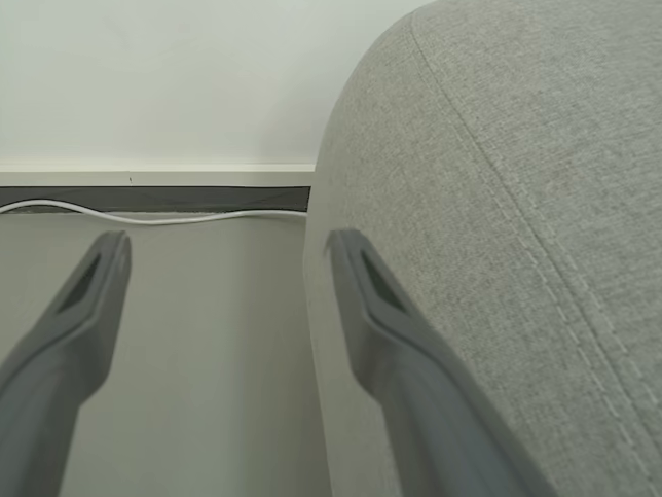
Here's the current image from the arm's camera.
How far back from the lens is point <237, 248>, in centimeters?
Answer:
51.6 centimeters
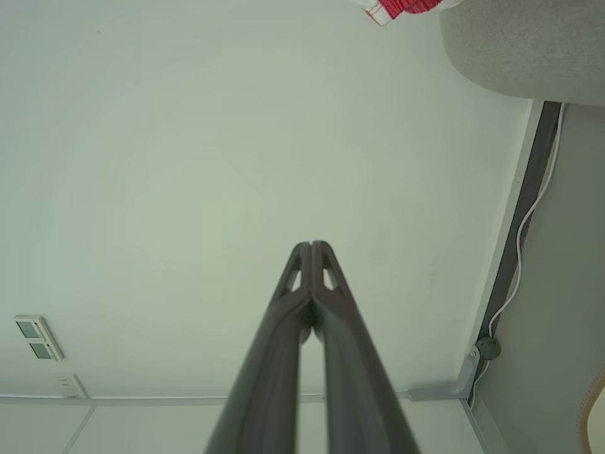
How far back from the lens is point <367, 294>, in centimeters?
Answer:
72.2 centimeters
